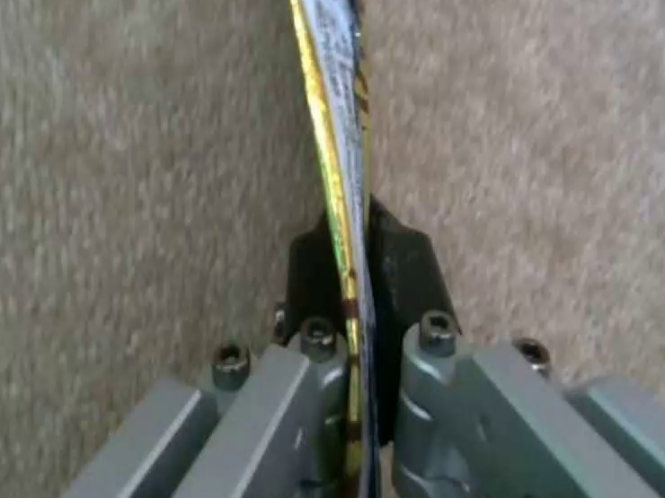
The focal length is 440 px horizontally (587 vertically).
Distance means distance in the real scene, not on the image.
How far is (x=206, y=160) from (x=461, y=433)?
3.60 inches

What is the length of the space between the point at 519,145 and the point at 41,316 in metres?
0.167

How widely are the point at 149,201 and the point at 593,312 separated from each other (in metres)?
0.164

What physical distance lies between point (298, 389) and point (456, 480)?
0.038 metres

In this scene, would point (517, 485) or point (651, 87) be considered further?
point (651, 87)

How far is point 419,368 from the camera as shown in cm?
9.0

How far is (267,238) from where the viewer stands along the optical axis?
13.6 cm

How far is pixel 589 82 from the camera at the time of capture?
0.616 ft

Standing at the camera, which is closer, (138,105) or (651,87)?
(138,105)

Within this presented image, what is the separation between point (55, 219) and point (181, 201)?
0.111ft

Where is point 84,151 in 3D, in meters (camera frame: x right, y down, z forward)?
(-0.071, -0.021, 0.121)

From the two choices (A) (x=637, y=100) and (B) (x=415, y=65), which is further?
(A) (x=637, y=100)

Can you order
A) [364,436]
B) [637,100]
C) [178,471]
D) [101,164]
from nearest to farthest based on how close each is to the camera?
[178,471], [364,436], [101,164], [637,100]

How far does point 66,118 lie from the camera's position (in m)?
0.120

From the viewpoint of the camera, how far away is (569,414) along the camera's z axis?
0.071 meters

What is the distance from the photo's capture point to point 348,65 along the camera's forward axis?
107 millimetres

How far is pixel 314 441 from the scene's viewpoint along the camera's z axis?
0.287 feet

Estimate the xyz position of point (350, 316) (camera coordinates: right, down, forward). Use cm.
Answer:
(0.4, 1.1, 9.9)

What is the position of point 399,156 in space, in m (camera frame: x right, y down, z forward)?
(0.023, -0.025, 0.154)

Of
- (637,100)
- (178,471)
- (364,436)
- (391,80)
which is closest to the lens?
(178,471)

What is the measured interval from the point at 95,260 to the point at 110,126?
0.098 feet

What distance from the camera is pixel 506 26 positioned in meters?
0.176

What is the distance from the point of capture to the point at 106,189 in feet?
0.399
